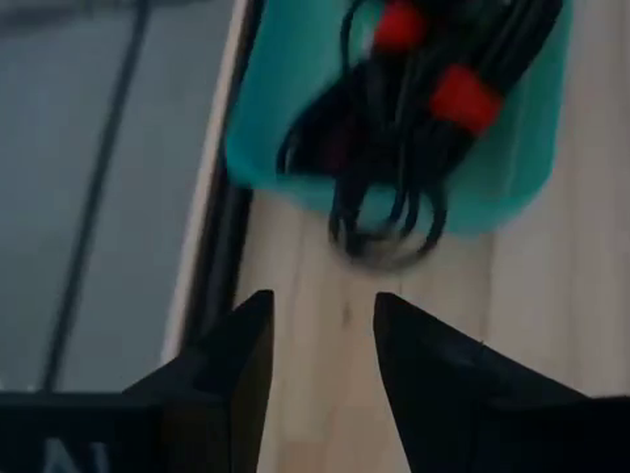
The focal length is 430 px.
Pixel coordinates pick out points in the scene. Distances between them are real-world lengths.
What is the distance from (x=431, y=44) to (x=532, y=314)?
0.120 m

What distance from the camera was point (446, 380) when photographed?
70 millimetres

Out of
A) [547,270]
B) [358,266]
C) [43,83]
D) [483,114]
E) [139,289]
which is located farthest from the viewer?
[43,83]

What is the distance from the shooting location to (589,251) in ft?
0.608

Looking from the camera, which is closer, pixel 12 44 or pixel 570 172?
pixel 570 172

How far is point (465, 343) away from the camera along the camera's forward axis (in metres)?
0.077

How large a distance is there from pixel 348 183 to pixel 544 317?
101mm

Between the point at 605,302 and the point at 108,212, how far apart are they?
4.070ft

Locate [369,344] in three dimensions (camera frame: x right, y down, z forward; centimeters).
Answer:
(2.6, 5.1, 20.2)

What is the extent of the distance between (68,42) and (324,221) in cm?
164.9

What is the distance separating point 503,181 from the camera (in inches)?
7.55

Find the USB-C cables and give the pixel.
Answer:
[421,118]

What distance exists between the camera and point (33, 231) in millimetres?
1260

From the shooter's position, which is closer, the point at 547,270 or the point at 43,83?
the point at 547,270

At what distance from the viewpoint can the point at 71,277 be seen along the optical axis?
116.9 cm

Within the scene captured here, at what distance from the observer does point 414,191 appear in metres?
0.172

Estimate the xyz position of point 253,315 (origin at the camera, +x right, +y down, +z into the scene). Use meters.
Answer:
(-0.013, 0.016, 0.087)

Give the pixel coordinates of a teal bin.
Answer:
[265, 145]

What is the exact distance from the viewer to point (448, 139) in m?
0.165
